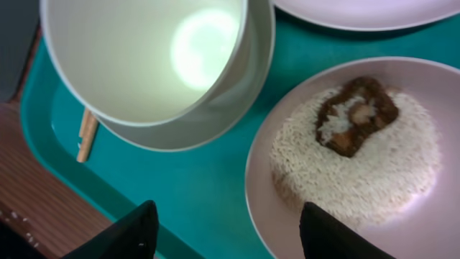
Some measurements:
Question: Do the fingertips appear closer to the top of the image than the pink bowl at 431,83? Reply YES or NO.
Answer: NO.

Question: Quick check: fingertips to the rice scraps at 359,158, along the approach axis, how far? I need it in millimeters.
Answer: That'd be 52 millimeters.

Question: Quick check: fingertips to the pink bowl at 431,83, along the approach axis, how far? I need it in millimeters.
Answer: That'd be 42 millimeters.

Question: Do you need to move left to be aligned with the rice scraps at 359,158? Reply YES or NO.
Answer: NO.

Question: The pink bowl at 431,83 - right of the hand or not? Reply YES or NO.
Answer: YES.

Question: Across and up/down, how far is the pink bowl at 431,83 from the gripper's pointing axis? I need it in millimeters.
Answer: It's 101 millimeters to the right and 44 millimeters up.

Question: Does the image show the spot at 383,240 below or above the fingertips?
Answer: In the image, the spot at 383,240 is below the fingertips.

